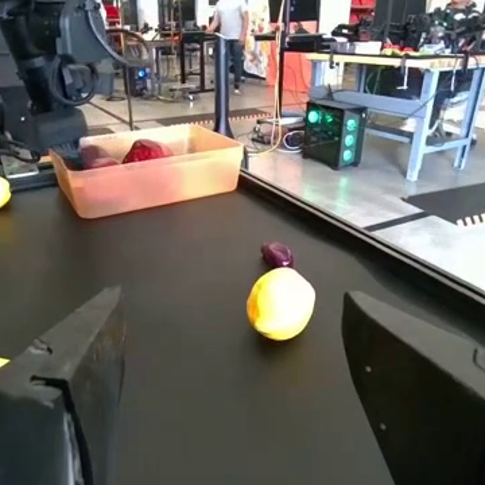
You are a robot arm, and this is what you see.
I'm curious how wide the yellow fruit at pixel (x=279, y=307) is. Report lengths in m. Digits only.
0.056
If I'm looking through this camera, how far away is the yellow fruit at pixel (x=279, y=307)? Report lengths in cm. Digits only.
33.3
